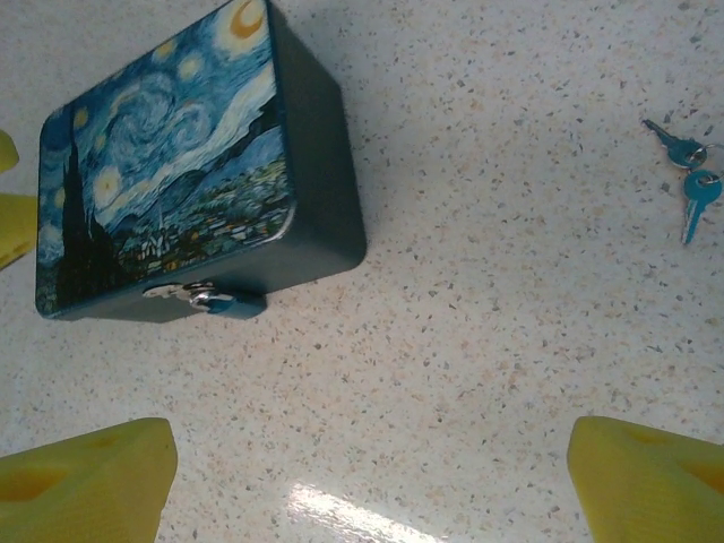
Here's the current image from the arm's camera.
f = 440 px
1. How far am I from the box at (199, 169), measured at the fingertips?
Approx. 15.6cm.
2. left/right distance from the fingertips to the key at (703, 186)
Right: 13.7cm.
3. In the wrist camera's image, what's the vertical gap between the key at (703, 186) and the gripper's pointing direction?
Up: 2.6cm.
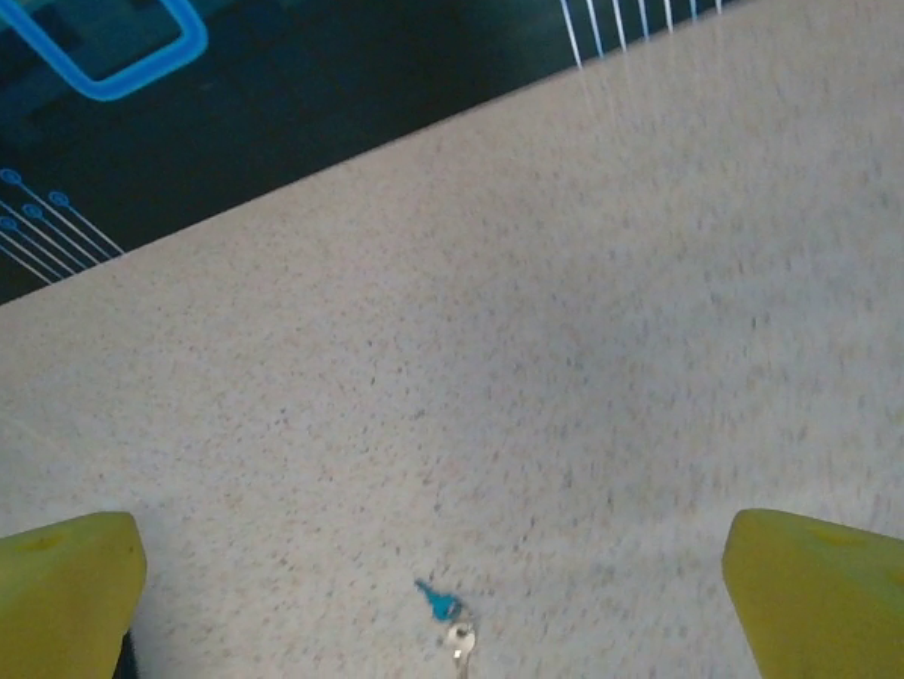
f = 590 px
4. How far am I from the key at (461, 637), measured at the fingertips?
Approx. 23.1cm.
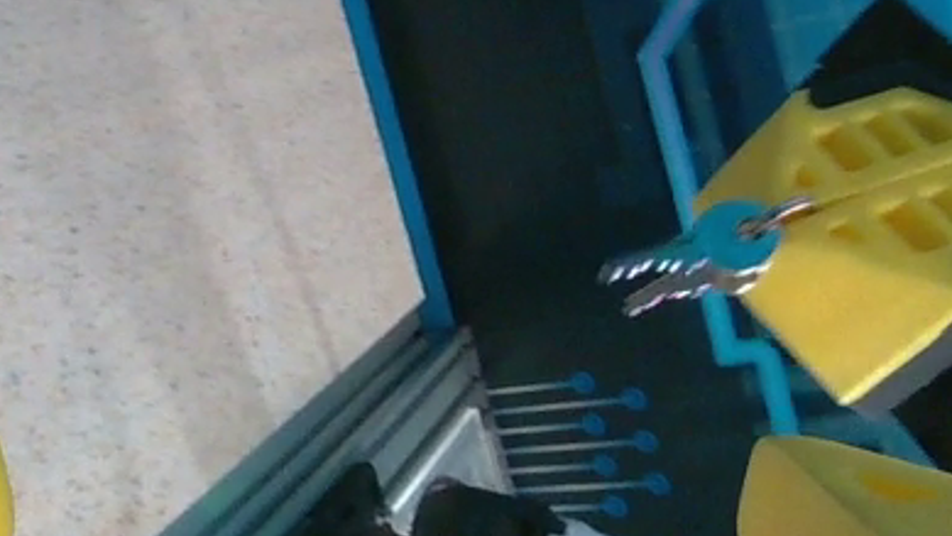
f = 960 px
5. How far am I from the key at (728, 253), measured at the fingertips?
Approx. 9.6cm.
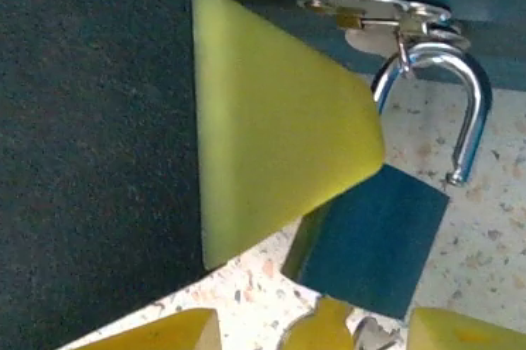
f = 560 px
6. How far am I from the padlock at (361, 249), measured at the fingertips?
Approx. 2.0cm.
